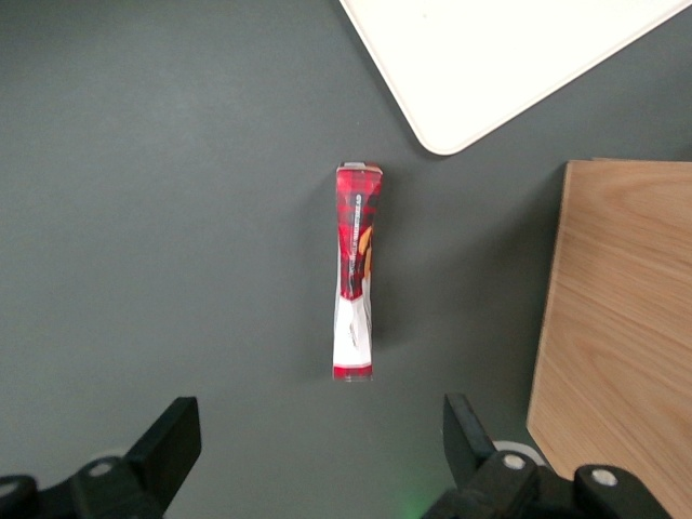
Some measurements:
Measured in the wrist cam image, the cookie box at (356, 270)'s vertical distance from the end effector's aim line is 0.4 in up.
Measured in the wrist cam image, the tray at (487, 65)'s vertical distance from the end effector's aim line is 8.4 in up.
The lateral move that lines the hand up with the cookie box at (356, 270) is 0.8 in to the right.
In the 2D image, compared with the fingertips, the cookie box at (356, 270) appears higher.
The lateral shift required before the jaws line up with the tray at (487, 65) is 6.3 in to the right.
